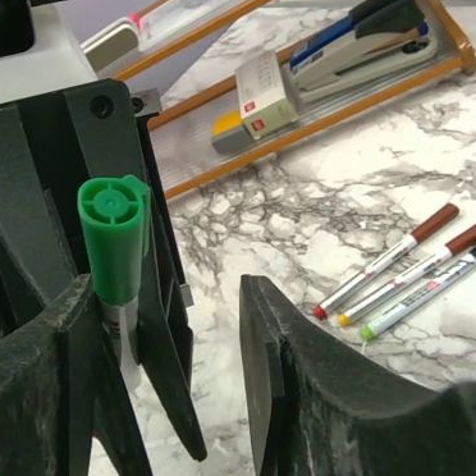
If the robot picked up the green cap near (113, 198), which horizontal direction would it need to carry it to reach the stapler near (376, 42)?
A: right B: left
A
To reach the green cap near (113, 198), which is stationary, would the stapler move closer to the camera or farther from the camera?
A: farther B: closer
B
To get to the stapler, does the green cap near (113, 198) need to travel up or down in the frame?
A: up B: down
A
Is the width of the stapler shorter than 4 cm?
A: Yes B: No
B
